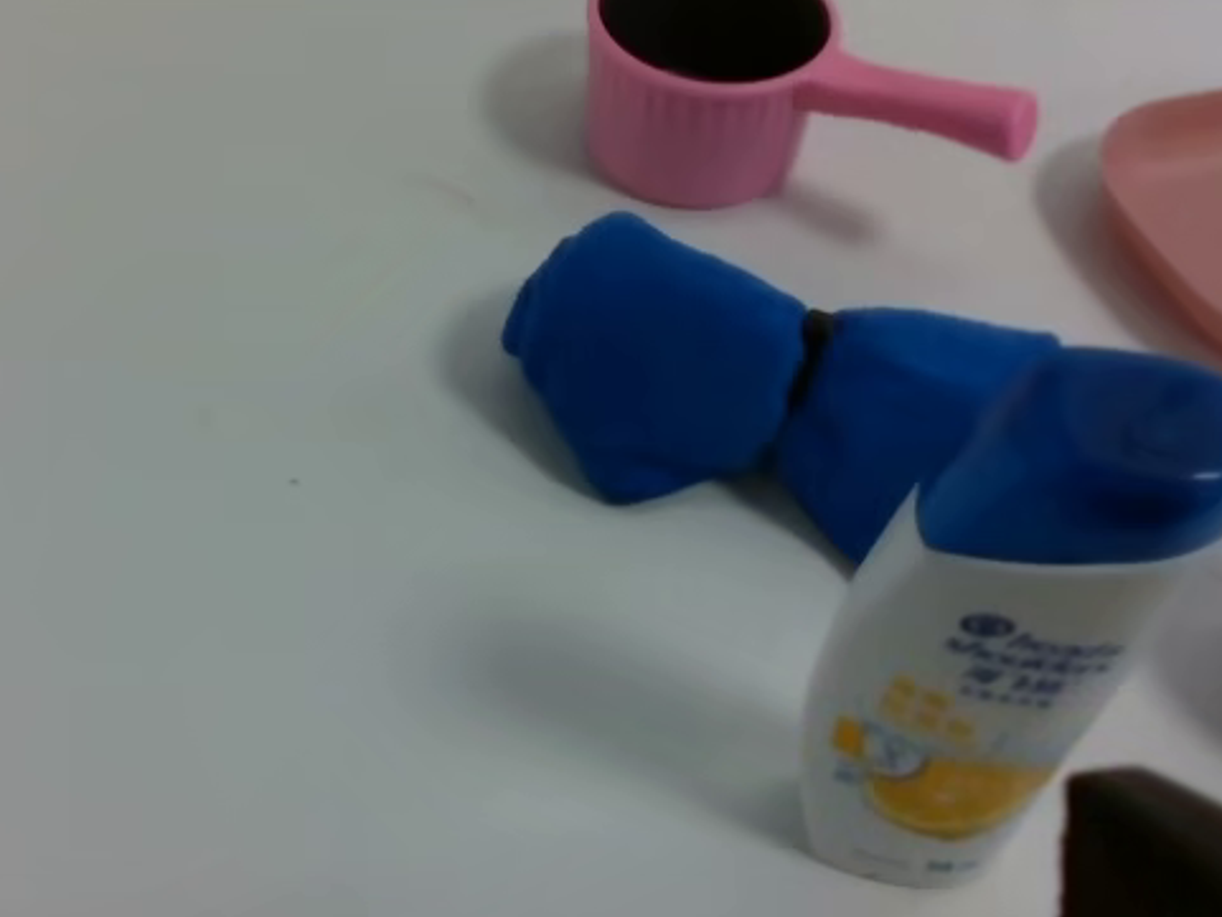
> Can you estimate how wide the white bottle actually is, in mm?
55 mm
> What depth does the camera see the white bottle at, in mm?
317 mm
